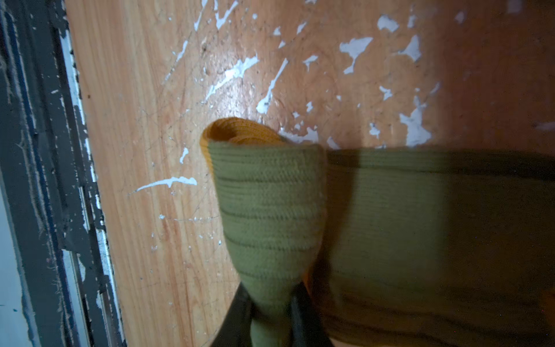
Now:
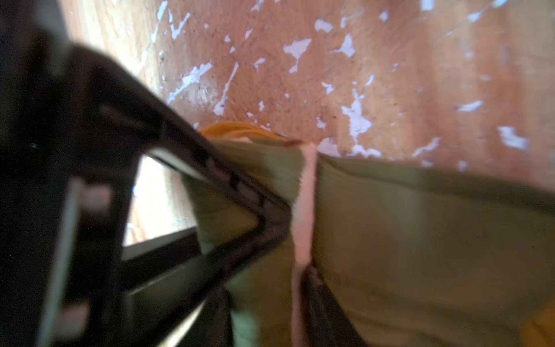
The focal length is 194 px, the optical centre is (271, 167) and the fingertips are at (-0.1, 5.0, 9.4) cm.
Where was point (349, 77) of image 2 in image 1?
[412, 83]
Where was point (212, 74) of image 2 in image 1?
[257, 69]
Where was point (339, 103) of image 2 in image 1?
[397, 110]
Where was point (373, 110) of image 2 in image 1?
[435, 120]
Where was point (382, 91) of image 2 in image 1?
[448, 101]
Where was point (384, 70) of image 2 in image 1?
[452, 79]
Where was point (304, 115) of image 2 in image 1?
[357, 121]
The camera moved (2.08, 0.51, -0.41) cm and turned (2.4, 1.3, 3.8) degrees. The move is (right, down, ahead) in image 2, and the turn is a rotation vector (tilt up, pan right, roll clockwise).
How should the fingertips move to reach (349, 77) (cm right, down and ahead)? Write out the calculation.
Match in image 1: (412, 83)
Lens distortion: small
Without the rotation = (412, 83) rotated by (-2.4, -1.3, -3.8) degrees = (398, 85)
Shift in x = 398 − 349 = 49 px
Pixels from centre = 398 − 271 = 127 px
Depth = (focal length × move right − pixels from centre × move ahead) / shift = (194 × 2.08 − 127 × (-0.41)) / 49 = (403.52 − (-52.07)) / 49 = 455.59 / 49 = 9.3 cm
Right of the camera ≈ 3.8 cm
Down from the camera ≈ -4.0 cm
From the fingertips = (right, down, depth) − fingertips = (3.8, -4.0, 9.3) − (-0.1, 5.0, 9.4) = (3.9, -9.0, -0.1) cm
Would closing now pinch that exact spot? no
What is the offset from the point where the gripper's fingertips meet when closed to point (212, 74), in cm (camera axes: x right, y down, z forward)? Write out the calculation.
Match in image 1: (257, 69)
Lens distortion: small
Without the rotation = (257, 69) rotated by (-2.4, -1.3, -3.8) degrees = (247, 80)
Shift in x = 247 − 212 = 35 px
Pixels from centre = 247 − 271 = -24 px
Depth = (focal length × move right − pixels from centre × move ahead) / shift = (194 × 2.08 − (-24) × (-0.41)) / 35 = (403.52 − 9.84) / 35 = 393.68 / 35 = 11.2 cm
Right of the camera ≈ -3.4 cm
Down from the camera ≈ -5.1 cm
From the fingertips = (right, down, depth) − fingertips = (-3.4, -5.1, 11.2) − (-0.1, 5.0, 9.4) = (-3.3, -10.1, 1.8) cm
Would closing now pinch that exact spot? no
